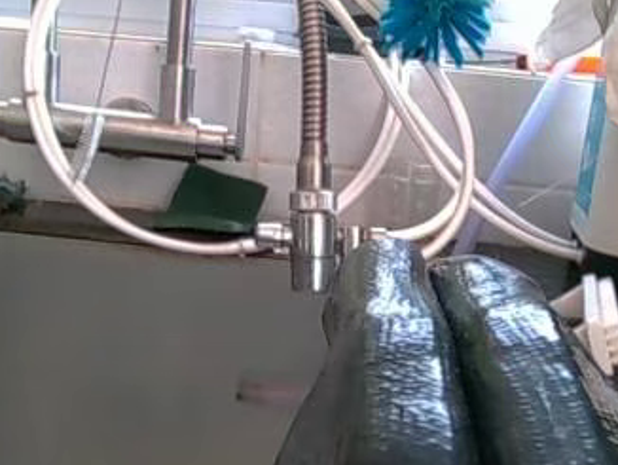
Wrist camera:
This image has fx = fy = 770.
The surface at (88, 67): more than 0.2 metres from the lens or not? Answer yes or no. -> Yes.
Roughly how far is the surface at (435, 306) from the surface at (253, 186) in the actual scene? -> Roughly 0.472 metres.
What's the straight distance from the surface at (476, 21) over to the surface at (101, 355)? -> Roughly 0.345 metres.
